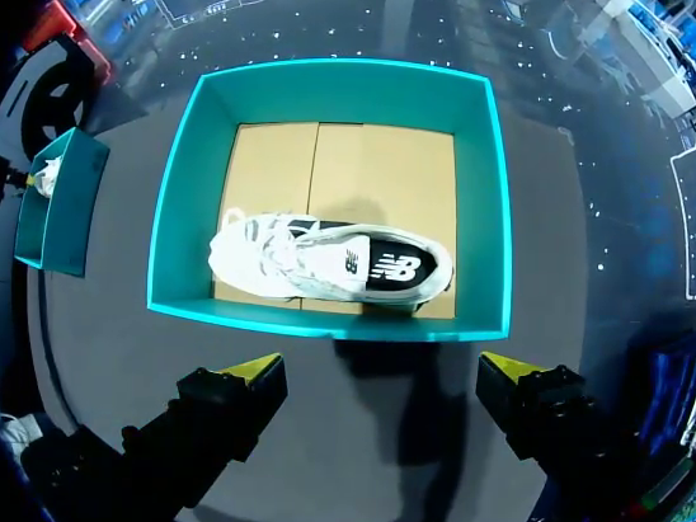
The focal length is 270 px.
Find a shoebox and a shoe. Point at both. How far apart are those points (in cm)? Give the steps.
Shoebox: at (338, 140), depth ≈ 37.3 cm
Shoe: at (281, 255), depth ≈ 27.1 cm
Difference in the image plane ≈ 18.1 cm
Depth difference = 37.3 − 27.1 = 10.2 cm
Straight-line distance = √(difference in the image plane² + depth difference²) = √(18.1² + 10.2²) = 20.8 cm
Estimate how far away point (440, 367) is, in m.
0.358
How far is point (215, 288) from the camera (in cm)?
34.0
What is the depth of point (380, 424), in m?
0.343
